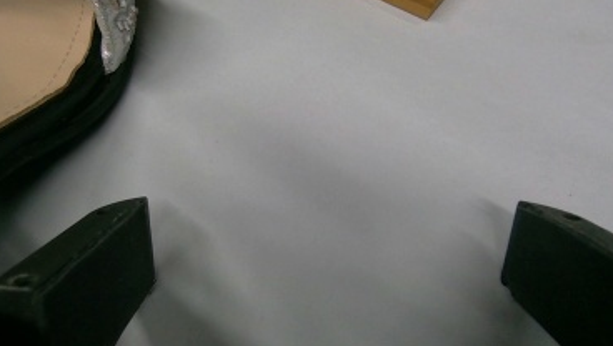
Prompt: Find the real distance, not the image one, between point column 302, row 298 and point column 413, row 123. Measure in m. Number only.
Response: 0.068

Prompt: How far is point column 403, row 60 located from point column 485, row 205? Measure in m. Number only.
Response: 0.060

Prompt: I'd like the distance from the camera to point column 247, row 345. Measure in m. Number only.
Response: 0.093

Prompt: Find the distance between point column 247, row 345 and point column 413, row 65. Measure in m. Number only.
Response: 0.109

Prompt: Give me the range from the camera to point column 493, row 223. Measure in m. Number only.
Response: 0.109

